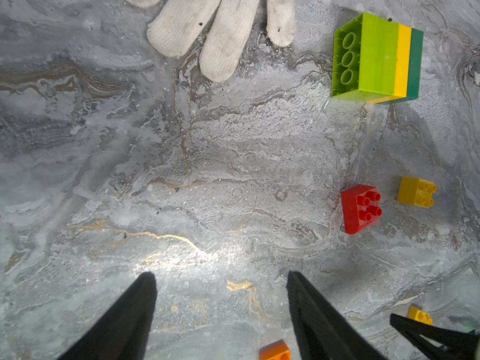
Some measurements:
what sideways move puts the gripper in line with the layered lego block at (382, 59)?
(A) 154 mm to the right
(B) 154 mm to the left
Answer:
A
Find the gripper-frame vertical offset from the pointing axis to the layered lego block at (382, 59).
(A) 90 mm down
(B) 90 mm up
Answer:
B
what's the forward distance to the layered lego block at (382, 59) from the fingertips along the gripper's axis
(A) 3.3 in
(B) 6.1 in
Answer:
B
